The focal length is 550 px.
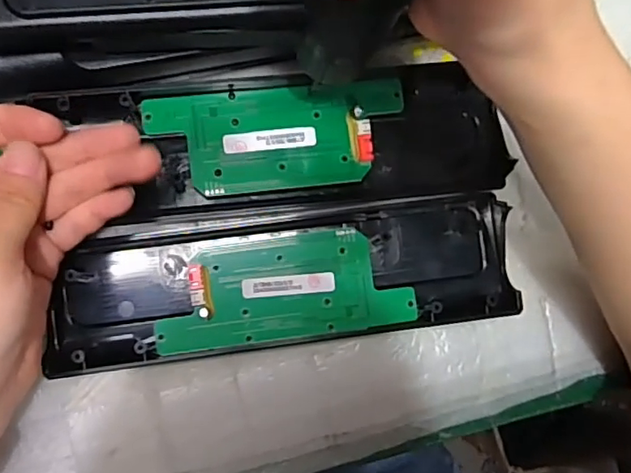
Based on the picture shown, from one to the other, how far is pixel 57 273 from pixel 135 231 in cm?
5.1

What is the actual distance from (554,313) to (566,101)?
0.174m

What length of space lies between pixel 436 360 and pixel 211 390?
126 mm

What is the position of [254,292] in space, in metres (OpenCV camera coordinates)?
(-0.032, 0.030, 0.288)

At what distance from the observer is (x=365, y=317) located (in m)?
0.293

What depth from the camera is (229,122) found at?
0.974ft

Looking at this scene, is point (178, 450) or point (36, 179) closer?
point (36, 179)

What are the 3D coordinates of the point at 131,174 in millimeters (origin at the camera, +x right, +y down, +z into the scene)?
(-80, -27, 239)

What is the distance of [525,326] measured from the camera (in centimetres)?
32.0

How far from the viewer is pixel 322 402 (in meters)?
0.298

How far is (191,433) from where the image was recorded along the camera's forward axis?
287mm

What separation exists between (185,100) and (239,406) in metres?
0.166

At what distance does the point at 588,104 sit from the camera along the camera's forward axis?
18.8 centimetres

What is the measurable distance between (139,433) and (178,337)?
5.7cm

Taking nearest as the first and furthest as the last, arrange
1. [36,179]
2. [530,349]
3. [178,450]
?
[36,179] < [178,450] < [530,349]

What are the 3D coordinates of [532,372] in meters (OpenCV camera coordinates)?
(0.125, 0.079, 0.320)

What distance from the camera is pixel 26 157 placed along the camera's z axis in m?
0.229

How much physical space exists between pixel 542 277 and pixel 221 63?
214 mm

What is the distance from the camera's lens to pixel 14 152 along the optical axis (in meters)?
0.228

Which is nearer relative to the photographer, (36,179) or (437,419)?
(36,179)

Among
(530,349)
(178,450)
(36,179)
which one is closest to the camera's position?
(36,179)

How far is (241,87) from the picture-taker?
301 mm

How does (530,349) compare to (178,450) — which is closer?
(178,450)
